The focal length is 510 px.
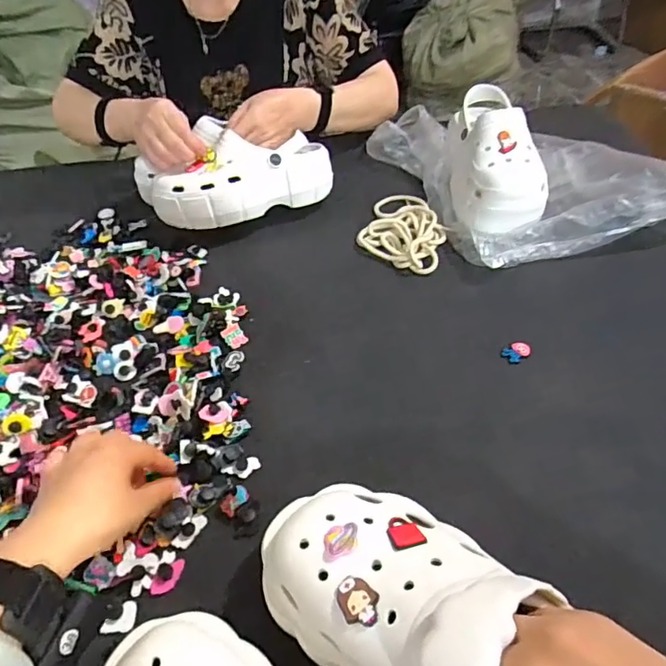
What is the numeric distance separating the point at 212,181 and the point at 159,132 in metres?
0.090

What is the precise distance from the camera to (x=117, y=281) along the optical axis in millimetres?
629

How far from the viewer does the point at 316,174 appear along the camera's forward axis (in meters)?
0.720

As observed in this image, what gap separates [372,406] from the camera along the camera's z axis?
502mm

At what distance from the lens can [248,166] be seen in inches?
26.45

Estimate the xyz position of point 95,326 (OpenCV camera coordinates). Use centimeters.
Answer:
(-28.0, -0.8, 59.9)

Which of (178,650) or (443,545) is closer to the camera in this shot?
(178,650)

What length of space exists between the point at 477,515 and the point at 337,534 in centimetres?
13.7

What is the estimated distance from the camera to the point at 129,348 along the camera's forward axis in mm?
560

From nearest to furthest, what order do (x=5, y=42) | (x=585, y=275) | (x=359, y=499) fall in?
(x=359, y=499)
(x=585, y=275)
(x=5, y=42)

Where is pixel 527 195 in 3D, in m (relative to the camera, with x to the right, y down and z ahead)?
(0.235, -0.166, 0.614)

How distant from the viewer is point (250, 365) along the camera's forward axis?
54.3cm

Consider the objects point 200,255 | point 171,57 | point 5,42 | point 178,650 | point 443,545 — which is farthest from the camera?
point 5,42

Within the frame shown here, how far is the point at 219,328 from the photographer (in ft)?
1.889

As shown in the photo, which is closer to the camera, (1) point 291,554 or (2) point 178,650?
(2) point 178,650

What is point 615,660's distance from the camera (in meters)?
0.214

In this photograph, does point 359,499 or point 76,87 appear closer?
point 359,499

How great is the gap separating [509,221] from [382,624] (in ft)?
1.574

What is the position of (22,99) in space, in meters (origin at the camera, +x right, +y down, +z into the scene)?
(-1.103, -0.831, 1.797)

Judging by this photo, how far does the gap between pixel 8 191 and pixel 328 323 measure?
0.631 metres

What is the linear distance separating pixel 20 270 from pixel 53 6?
193.2 centimetres

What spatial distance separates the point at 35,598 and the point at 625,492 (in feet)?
1.447

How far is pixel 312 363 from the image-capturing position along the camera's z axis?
540 millimetres
